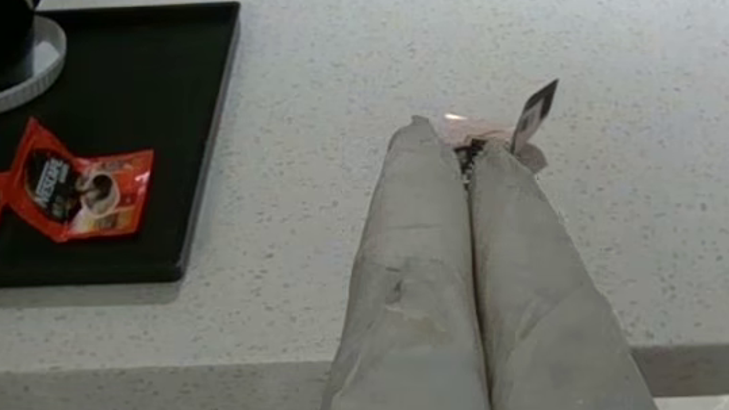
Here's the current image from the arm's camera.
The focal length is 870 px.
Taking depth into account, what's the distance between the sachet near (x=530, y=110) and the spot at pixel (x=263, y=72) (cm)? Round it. About 18 centimetres.
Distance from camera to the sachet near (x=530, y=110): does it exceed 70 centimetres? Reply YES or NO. NO
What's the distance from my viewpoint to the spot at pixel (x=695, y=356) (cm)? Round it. I'd say 37 centimetres.
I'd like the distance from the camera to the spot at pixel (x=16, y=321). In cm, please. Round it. I'd estimate 40 centimetres.
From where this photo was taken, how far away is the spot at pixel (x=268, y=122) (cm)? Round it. 50 centimetres, roughly.
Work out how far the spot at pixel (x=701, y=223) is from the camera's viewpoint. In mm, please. The camera is 419 millimetres from the spot at pixel (x=701, y=223).
